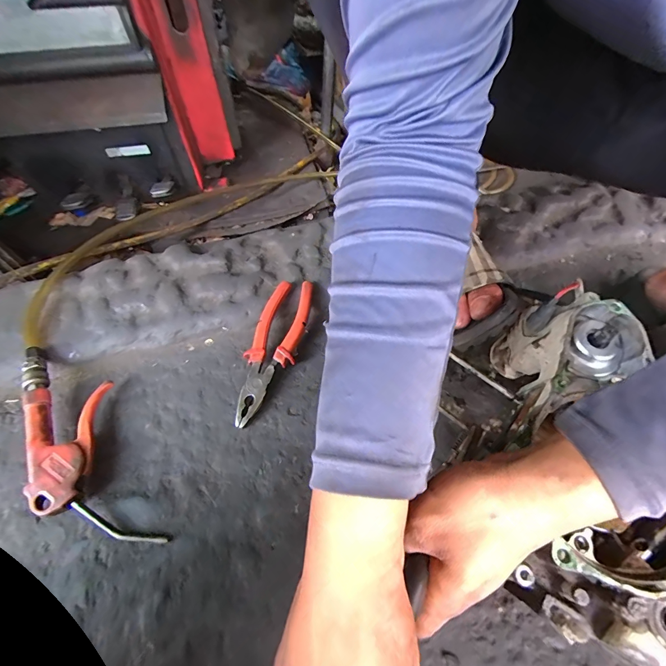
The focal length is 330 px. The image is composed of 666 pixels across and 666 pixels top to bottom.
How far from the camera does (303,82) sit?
4.115 feet

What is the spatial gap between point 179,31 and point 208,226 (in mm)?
381

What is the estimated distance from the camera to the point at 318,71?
3.801 ft

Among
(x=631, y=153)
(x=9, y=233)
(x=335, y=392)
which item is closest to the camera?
(x=335, y=392)

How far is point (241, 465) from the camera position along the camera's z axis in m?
0.332

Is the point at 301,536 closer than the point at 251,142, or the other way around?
the point at 301,536

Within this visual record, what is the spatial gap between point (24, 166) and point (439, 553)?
93.7cm

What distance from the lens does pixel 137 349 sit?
0.405 meters

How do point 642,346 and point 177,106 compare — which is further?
point 177,106

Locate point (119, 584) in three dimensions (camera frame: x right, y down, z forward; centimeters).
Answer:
(-17.9, 21.1, 27.4)

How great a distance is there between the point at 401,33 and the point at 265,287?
0.316 m

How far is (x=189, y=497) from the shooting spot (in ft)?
1.032

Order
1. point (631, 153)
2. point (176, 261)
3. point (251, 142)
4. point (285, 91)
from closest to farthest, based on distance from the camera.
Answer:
point (631, 153) → point (176, 261) → point (251, 142) → point (285, 91)

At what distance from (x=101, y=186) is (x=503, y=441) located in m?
0.936

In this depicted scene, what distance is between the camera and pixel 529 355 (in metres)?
0.288

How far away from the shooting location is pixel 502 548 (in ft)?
0.571

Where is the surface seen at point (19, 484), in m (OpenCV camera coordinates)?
(-0.312, 0.151, 0.325)

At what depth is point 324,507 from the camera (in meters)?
0.145

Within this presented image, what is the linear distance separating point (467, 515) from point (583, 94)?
0.375 m

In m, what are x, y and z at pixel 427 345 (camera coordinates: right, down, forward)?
(0.051, 0.007, 0.176)

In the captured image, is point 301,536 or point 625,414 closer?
point 625,414

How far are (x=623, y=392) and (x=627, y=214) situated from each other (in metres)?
0.467

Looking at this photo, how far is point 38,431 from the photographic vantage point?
327mm
